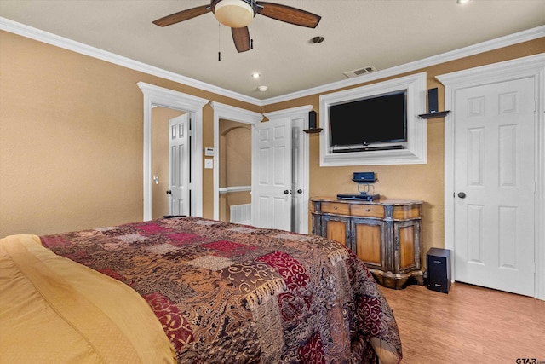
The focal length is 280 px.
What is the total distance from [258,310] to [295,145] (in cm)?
385

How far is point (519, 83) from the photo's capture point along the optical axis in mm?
2738

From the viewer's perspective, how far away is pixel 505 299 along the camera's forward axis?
8.70ft

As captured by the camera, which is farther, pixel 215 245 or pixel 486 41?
pixel 486 41

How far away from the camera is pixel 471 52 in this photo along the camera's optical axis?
2.97 m

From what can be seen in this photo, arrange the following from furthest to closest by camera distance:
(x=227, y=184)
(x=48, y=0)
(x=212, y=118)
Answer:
(x=227, y=184), (x=212, y=118), (x=48, y=0)

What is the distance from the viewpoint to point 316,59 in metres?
3.20

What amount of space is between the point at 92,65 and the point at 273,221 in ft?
10.3

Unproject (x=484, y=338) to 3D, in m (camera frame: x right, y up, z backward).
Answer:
(1.53, -1.12, -2.00)

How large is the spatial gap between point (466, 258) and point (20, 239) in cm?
390

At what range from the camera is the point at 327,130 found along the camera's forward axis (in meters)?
4.12

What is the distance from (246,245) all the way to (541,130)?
3008 millimetres

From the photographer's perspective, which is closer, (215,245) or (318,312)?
(318,312)

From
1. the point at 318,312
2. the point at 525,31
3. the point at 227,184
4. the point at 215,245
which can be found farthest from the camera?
the point at 227,184

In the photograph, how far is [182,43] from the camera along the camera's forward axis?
282 centimetres

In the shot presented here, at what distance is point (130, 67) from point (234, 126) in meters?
2.50

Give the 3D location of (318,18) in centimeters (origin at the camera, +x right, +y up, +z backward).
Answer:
(31, 108, -183)

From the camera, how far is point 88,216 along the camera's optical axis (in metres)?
2.91

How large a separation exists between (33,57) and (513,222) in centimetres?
489

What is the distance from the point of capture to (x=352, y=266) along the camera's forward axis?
1.56 meters

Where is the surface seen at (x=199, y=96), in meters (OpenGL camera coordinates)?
(-1.05, 1.23, -4.00)

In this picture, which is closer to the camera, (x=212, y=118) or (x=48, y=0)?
(x=48, y=0)

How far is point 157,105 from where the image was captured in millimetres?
3551
